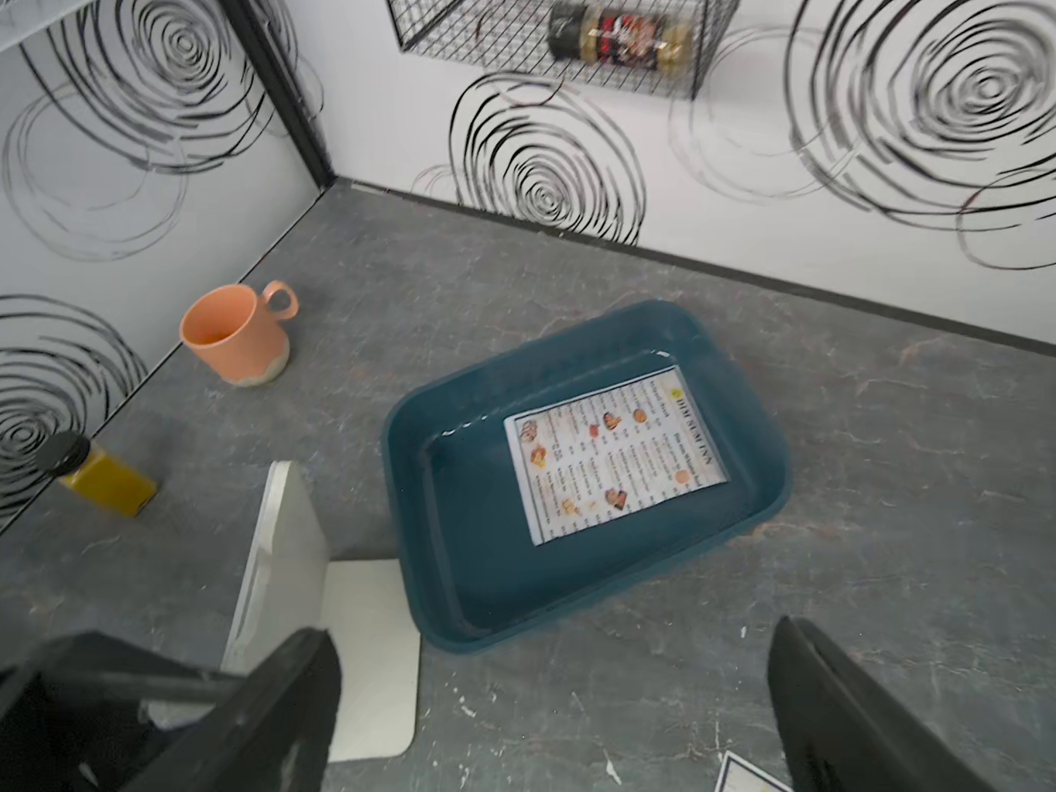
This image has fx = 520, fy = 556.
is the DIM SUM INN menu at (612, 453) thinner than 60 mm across No.
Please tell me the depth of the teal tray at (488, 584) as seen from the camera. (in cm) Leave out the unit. 49.3
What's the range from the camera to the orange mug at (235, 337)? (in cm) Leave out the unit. 58.9
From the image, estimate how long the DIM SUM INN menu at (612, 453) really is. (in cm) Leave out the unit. 20.4
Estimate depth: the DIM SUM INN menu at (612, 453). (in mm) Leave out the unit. 552
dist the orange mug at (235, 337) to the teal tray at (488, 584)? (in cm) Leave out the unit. 38.4
